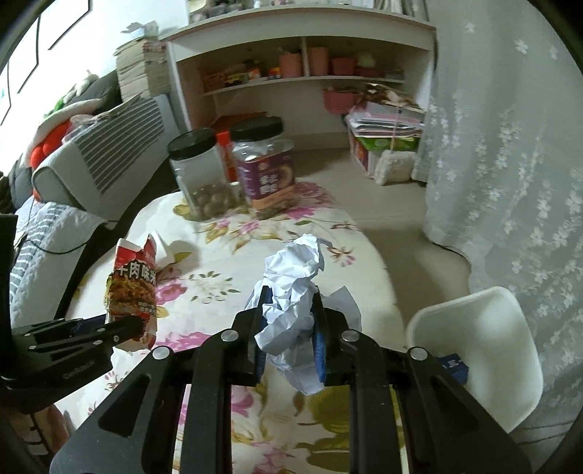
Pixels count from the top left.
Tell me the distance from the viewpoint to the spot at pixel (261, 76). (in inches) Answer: 32.5
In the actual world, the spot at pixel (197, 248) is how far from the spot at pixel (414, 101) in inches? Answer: 39.9
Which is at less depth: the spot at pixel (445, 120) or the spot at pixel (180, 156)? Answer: spot at pixel (180, 156)
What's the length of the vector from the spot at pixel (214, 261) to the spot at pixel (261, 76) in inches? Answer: 36.1
